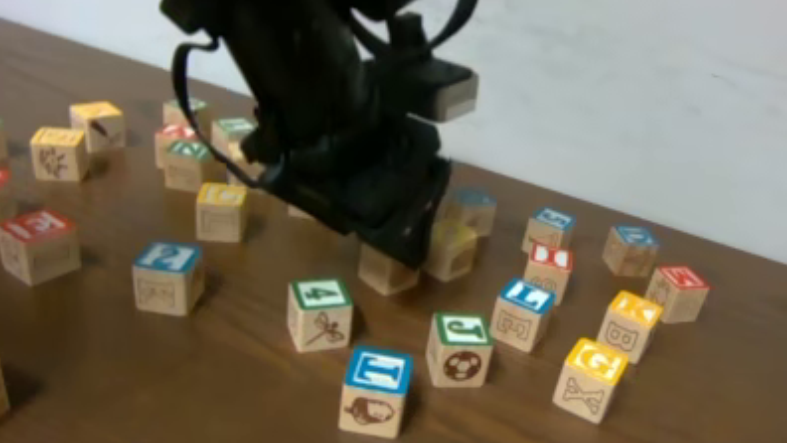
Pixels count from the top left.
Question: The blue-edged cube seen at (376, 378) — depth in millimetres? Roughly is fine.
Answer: 315 millimetres.

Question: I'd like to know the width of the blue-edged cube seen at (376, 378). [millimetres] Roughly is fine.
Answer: Something like 30 millimetres.

